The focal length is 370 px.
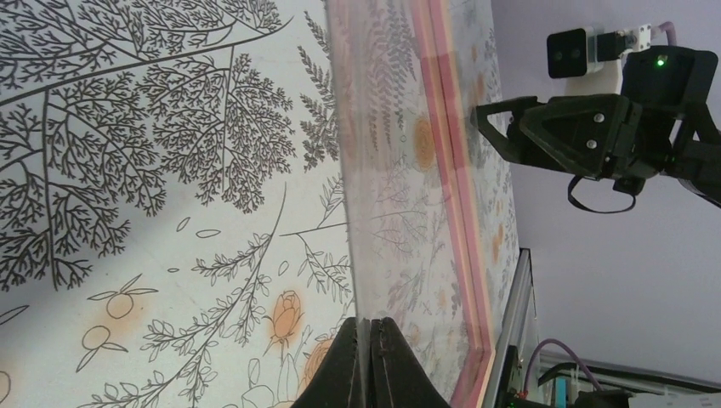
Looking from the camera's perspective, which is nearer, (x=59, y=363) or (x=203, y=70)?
(x=59, y=363)

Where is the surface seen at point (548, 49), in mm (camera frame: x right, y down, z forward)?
(174, -142, 339)

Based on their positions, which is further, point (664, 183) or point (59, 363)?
point (664, 183)

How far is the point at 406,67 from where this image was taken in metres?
0.247

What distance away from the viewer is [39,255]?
0.085m

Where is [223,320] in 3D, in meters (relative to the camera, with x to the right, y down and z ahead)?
(-0.048, 0.041, 0.128)

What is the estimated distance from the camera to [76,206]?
0.092 metres

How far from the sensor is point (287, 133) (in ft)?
0.510

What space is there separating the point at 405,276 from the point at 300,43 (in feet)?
0.509

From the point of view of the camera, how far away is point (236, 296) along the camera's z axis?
0.436ft

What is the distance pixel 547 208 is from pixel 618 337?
1.001 feet

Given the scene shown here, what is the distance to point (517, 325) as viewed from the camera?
576 millimetres

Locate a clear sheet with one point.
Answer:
(391, 212)

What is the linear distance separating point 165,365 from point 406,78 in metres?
0.211

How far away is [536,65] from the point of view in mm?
506

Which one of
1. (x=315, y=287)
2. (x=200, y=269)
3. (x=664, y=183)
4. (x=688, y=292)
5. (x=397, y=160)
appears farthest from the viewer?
(x=688, y=292)

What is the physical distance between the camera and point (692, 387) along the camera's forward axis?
2.154 ft

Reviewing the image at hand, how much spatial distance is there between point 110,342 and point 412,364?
84mm
